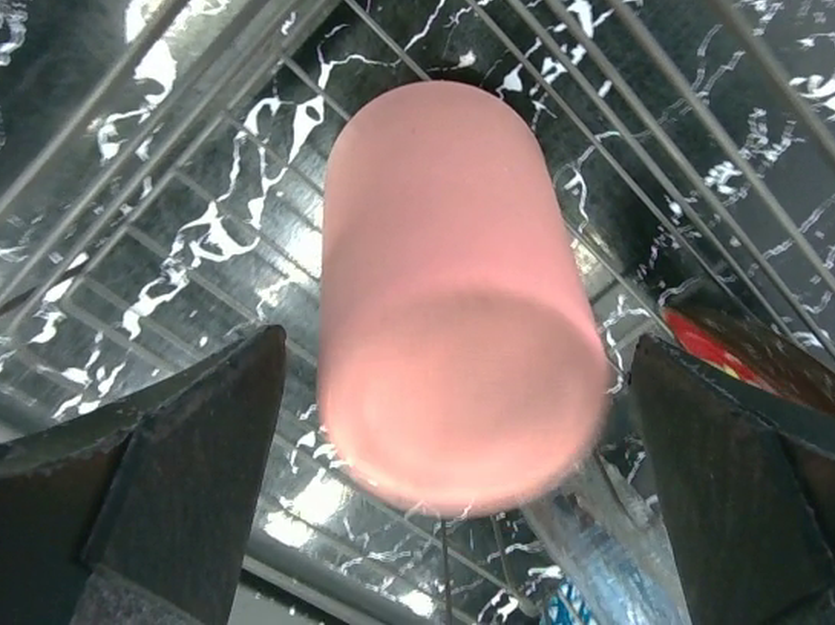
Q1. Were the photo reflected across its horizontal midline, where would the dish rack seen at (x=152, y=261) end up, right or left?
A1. left

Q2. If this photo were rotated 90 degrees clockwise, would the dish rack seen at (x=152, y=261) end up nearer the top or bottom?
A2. top

